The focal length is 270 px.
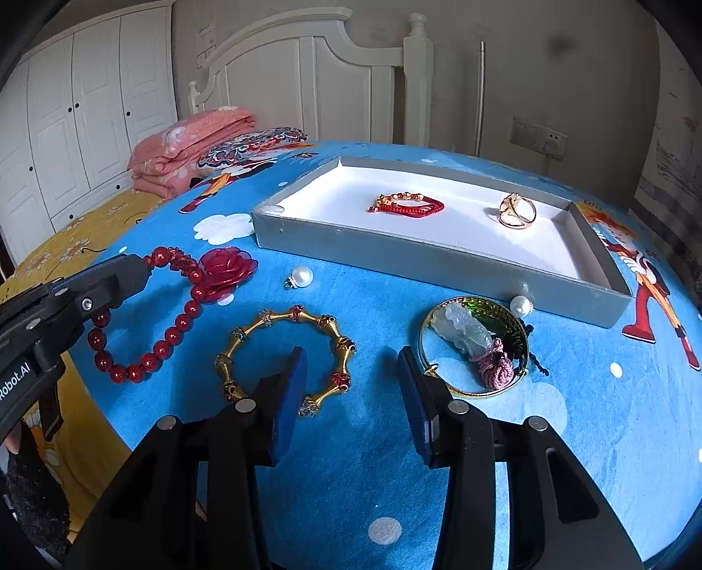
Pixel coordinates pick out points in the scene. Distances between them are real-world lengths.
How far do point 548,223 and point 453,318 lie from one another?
216 millimetres

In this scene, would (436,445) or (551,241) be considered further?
(551,241)

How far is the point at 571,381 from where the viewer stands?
0.11 meters

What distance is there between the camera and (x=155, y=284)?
0.604ft

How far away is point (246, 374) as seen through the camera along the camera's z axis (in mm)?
126

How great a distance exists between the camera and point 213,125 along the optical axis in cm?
88.4

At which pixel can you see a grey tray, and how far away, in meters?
[438,257], 0.155 meters

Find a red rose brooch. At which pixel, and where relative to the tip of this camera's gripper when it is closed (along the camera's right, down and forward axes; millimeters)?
(226, 270), offset (-84, -49, 35)

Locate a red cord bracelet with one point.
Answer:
(407, 204)

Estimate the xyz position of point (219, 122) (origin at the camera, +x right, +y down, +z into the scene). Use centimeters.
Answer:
(-57.6, -72.0, 90.1)

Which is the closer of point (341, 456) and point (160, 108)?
point (341, 456)

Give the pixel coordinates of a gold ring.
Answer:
(518, 215)

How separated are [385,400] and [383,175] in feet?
0.85

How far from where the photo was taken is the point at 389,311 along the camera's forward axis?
0.512ft

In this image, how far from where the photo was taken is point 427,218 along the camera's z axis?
236 millimetres

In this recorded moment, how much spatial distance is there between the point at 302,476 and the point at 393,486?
1.43 inches

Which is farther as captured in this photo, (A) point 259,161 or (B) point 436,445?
(A) point 259,161

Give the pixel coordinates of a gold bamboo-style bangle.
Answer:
(285, 355)

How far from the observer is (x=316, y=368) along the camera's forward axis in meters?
0.13

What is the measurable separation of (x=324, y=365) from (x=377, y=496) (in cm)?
6.8

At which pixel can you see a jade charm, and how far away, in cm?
[474, 346], 12.1 cm

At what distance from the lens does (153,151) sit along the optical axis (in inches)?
31.95

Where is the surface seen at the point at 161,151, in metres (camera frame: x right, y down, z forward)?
(-0.767, -0.556, 0.776)
